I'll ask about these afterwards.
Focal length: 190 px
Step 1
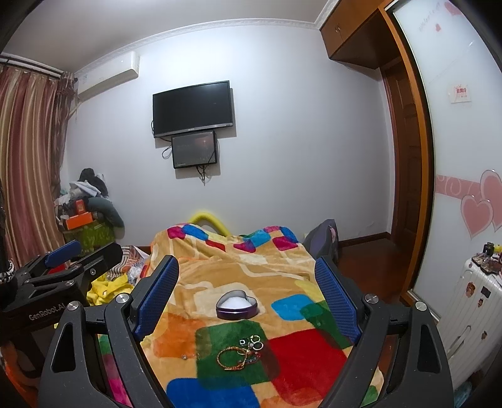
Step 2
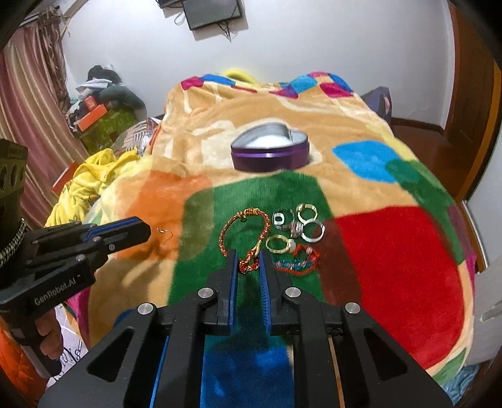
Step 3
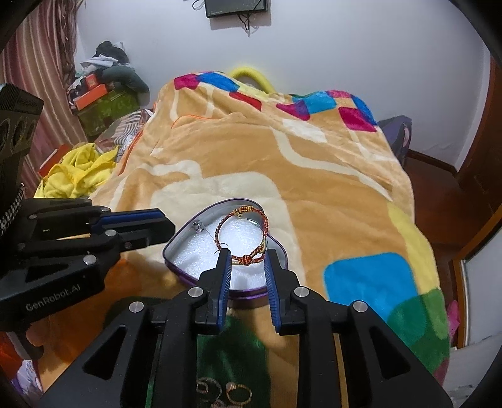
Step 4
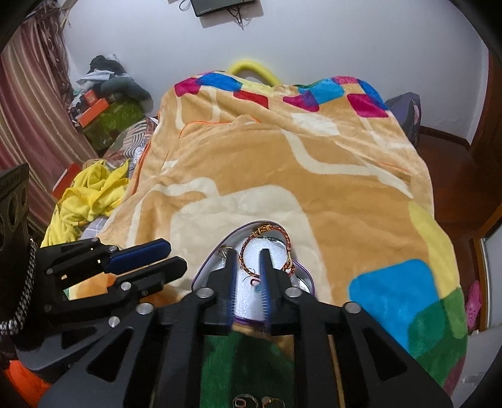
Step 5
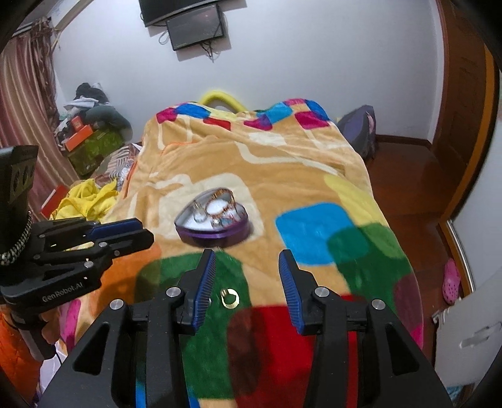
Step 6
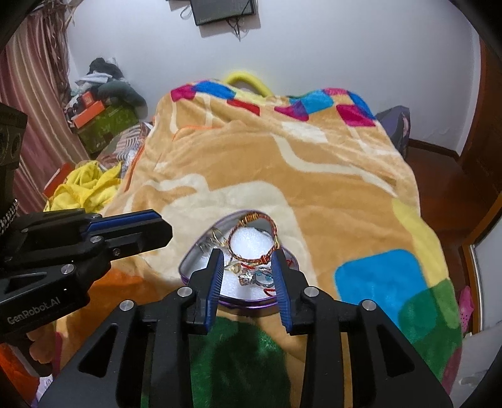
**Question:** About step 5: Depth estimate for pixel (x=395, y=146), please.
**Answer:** Roughly 1.33 meters

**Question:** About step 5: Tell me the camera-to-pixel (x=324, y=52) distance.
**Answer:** Roughly 0.96 meters

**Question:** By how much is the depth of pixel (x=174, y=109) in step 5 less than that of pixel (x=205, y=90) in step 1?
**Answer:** 0.78 meters

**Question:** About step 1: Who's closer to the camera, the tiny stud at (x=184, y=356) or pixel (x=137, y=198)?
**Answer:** The tiny stud at (x=184, y=356)

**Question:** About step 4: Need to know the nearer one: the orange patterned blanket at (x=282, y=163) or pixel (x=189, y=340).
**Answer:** Pixel (x=189, y=340)

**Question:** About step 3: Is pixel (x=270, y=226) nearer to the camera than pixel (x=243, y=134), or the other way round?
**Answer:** Pixel (x=270, y=226)

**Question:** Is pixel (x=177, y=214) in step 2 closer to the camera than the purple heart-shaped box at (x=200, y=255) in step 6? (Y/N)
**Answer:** N

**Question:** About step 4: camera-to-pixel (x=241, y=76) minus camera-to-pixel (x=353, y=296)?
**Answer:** Roughly 0.98 meters

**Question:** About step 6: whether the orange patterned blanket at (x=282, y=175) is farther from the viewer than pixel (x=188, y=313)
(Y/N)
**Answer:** Y

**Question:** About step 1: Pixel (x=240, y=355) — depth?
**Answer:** Roughly 0.29 meters

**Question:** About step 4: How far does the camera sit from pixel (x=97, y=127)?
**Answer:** Roughly 1.15 meters

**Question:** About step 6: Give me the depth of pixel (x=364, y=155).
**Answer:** Roughly 0.39 meters

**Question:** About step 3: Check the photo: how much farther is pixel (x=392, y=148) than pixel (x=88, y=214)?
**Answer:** Roughly 0.82 meters

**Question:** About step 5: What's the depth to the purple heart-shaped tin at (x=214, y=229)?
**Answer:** Roughly 0.23 meters

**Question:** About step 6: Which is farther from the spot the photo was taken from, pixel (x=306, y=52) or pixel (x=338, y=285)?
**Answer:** Pixel (x=306, y=52)

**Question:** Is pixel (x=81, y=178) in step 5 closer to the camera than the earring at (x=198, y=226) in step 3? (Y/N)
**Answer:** N

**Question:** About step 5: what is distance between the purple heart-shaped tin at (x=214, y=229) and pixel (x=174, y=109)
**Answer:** Roughly 0.66 meters

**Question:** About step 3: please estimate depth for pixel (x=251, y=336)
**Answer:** Roughly 0.12 meters

